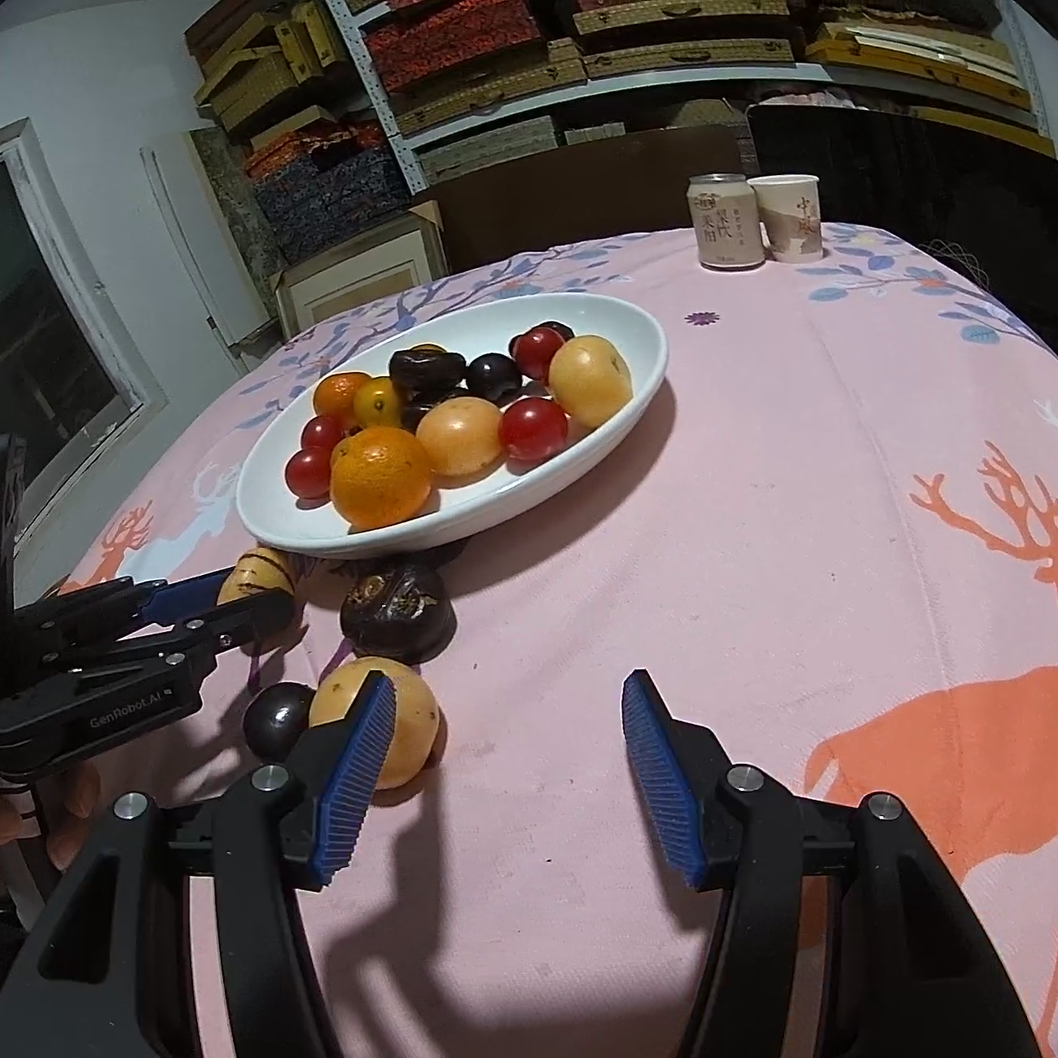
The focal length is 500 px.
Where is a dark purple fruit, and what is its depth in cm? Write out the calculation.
Position in the image: (491, 375)
Endpoints: (467, 388), (517, 366)
Size in pixels = √((517 − 467)² + (388 − 366)²) = 55 px
Physical size ≈ 3.1 cm
Distance = focal length × physical size ÷ size in pixels = 500 × 3.1 ÷ 55 = 28.2 cm
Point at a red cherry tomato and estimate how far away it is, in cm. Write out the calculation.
Position in the image: (532, 431)
Endpoints: (499, 429), (568, 429)
Size in pixels = 568 − 499 = 69 px
Physical size ≈ 3.0 cm
Distance = focal length × physical size ÷ size in pixels = 500 × 3.0 ÷ 69 = 21.7 cm
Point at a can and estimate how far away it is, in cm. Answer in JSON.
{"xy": [722, 203], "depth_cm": 33.1}
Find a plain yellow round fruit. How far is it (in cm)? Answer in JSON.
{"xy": [590, 383], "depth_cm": 20.5}
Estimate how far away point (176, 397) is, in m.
1.214
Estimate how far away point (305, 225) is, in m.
1.336
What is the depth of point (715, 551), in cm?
17.1
